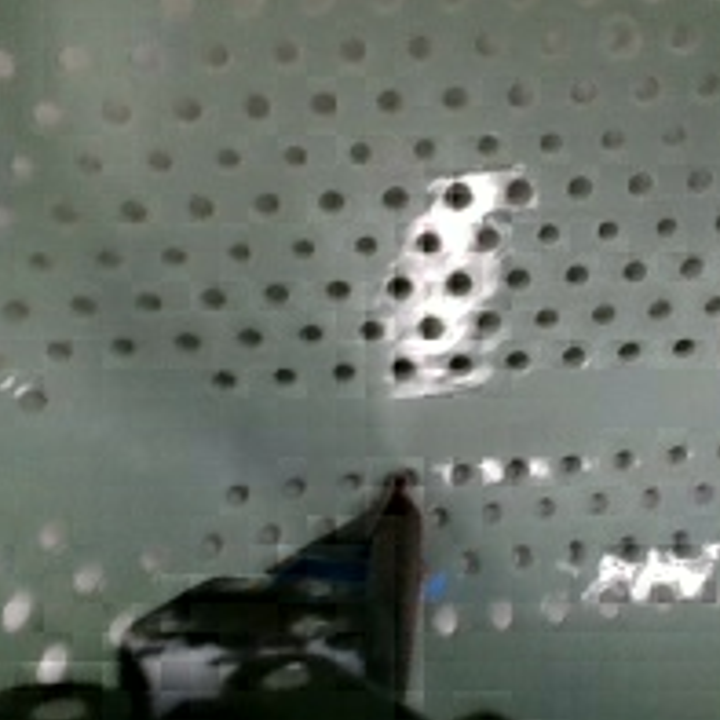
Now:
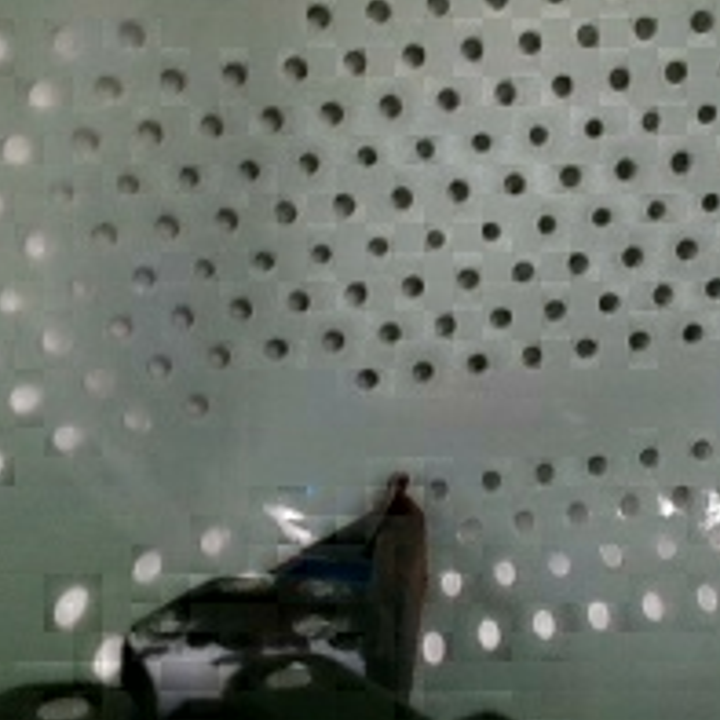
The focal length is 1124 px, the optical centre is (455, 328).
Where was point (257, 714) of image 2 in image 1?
on the gripper
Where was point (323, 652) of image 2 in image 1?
on the gripper
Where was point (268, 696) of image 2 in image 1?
on the gripper
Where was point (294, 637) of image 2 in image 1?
on the gripper
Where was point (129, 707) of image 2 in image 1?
on the gripper
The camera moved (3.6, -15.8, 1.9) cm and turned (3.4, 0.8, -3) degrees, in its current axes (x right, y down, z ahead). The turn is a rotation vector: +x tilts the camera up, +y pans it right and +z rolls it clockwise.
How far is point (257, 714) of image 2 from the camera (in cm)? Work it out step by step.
Same point in image 1: it moves with the camera, so can't triangulate
Estimated depth ≈ 9.9 cm
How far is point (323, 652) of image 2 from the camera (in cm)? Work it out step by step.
Same point in image 1: it moves with the camera, so can't triangulate
Estimated depth ≈ 10.8 cm
